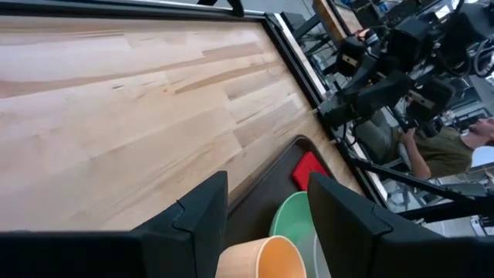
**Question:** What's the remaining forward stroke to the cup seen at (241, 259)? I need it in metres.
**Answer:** Still 0.124m.

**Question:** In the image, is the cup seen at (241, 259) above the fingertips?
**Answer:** No.

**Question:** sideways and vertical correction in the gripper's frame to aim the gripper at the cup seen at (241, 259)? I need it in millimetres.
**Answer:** Move 19mm left and 167mm down.

